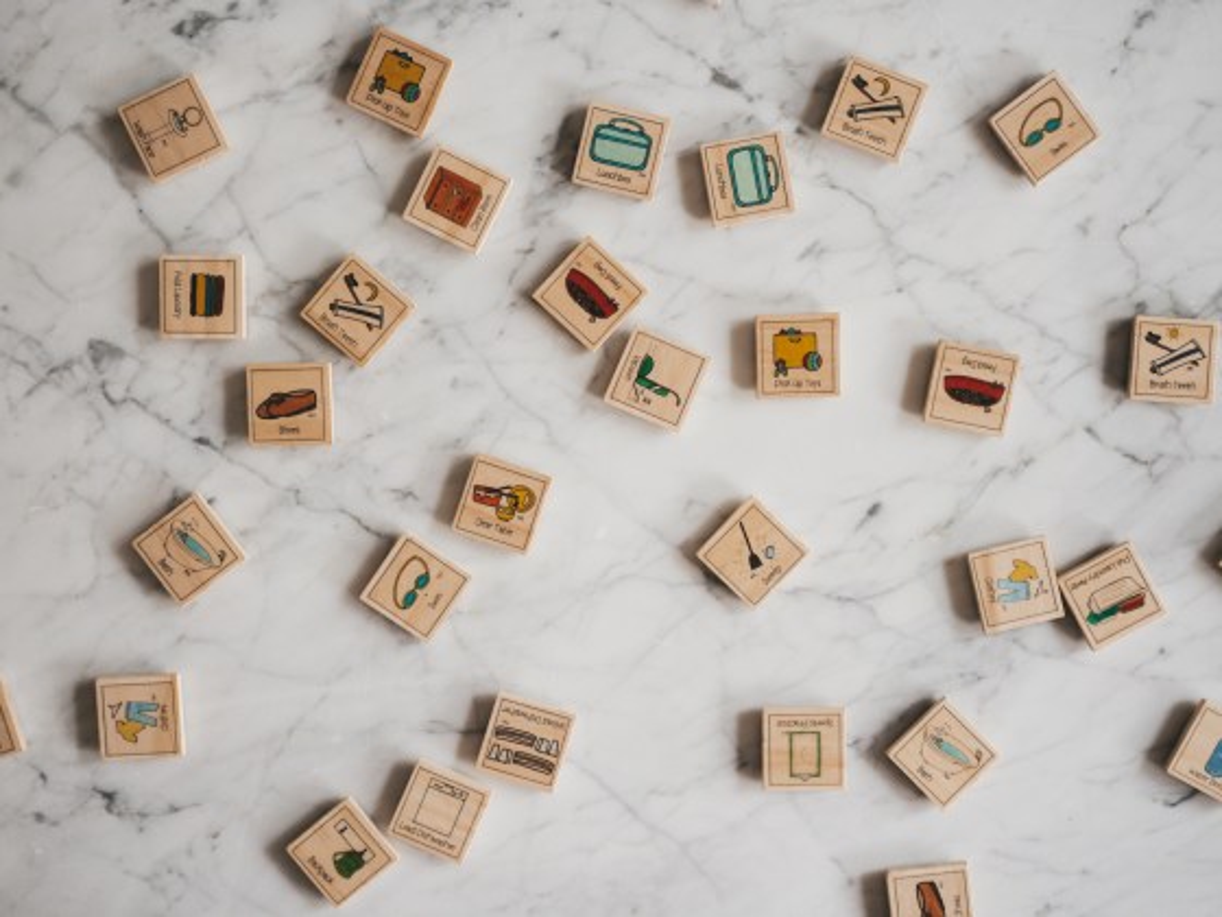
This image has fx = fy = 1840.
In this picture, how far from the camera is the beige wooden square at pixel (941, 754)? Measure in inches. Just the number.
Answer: 23
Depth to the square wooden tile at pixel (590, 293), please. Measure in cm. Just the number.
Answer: 57
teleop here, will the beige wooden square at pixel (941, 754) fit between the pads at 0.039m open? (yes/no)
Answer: Yes
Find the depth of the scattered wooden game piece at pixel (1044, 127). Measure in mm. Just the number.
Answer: 571
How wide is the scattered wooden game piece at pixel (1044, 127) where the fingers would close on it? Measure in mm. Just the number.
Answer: 25
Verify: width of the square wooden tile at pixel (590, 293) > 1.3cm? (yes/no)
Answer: Yes
